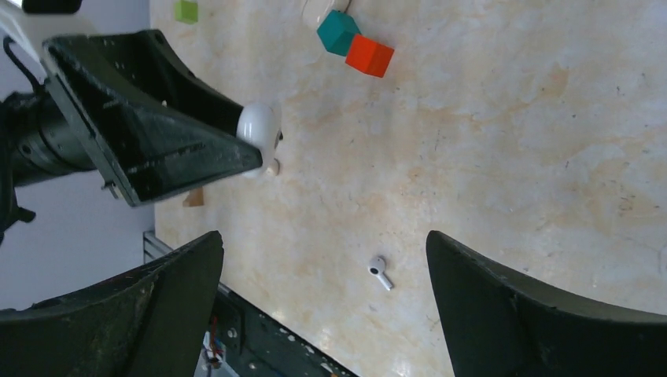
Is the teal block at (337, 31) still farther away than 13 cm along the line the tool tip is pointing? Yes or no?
yes
